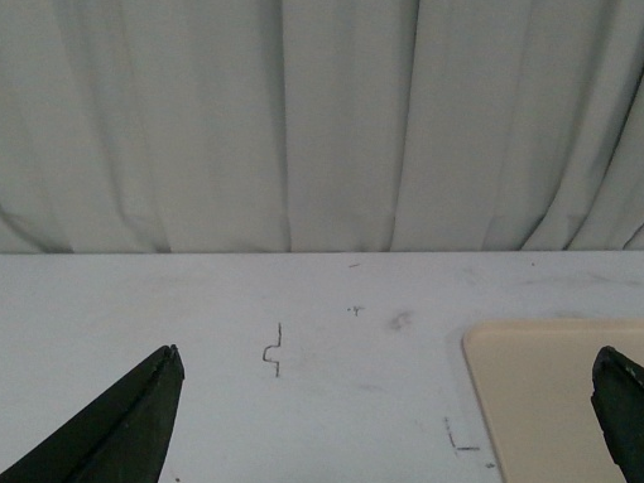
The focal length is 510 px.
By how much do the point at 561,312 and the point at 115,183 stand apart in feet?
1.619

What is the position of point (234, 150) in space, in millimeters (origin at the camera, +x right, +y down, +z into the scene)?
(-90, -94, 522)

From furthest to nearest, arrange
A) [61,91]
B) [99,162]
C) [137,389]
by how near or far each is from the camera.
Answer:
[99,162]
[61,91]
[137,389]

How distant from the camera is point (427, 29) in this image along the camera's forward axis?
44.7 centimetres

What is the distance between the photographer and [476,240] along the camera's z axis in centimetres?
60.1

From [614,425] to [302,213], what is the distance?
49.1 centimetres

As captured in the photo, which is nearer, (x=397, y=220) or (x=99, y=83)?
(x=99, y=83)

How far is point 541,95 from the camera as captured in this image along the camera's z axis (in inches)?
19.53

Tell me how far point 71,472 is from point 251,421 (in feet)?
1.147

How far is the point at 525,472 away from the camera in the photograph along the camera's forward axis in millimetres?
352

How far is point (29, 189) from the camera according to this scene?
0.560 metres

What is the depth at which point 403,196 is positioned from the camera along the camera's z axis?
55.4 centimetres

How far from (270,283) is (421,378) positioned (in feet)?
0.671

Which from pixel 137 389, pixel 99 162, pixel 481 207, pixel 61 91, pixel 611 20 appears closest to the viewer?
pixel 137 389

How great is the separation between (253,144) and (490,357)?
0.311m

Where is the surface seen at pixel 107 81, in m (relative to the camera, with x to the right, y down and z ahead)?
(-0.206, -0.154, 0.487)

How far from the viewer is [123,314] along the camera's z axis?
1.692 ft

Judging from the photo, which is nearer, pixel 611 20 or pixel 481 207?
pixel 611 20

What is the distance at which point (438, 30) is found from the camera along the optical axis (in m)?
0.447

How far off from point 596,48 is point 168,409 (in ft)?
1.700

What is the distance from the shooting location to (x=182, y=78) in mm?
472

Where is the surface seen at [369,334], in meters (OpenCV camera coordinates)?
(0.046, 0.090, 0.487)

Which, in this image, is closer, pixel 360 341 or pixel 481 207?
pixel 360 341
